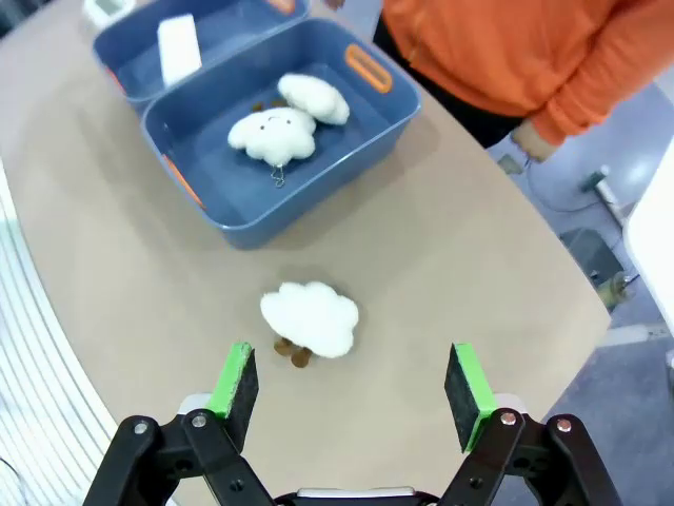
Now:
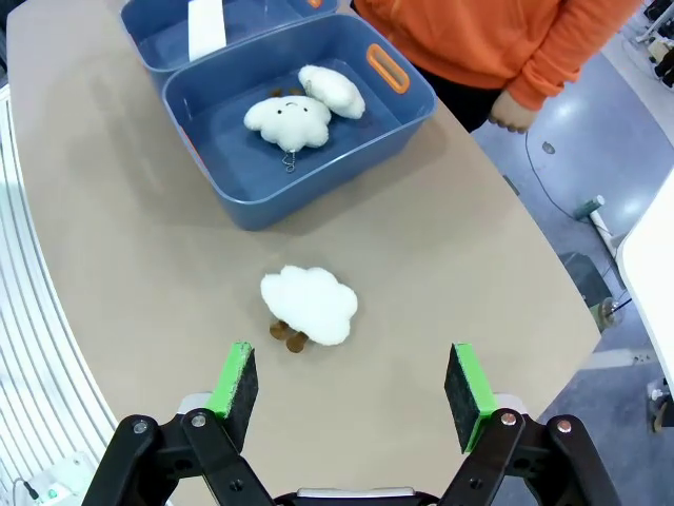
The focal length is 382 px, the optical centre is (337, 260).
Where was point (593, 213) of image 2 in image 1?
[598, 184]
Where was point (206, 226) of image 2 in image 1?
[202, 249]
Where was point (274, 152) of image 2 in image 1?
[262, 167]
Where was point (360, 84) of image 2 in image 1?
[343, 87]
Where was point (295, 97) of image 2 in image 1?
[277, 110]
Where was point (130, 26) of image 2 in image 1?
[104, 57]
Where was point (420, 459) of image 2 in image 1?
[435, 460]
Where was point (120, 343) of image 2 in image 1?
[130, 373]
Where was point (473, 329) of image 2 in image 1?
[479, 326]
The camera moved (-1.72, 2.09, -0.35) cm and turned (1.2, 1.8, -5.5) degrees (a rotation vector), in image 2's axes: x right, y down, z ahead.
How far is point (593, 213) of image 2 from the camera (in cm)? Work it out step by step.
In image 1: (598, 184)
Lens distortion: too large to triangulate
Estimated depth ~ 159.6 cm
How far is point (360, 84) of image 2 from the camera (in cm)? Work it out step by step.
In image 1: (343, 87)
Lens distortion: too large to triangulate
Estimated depth ~ 50.7 cm
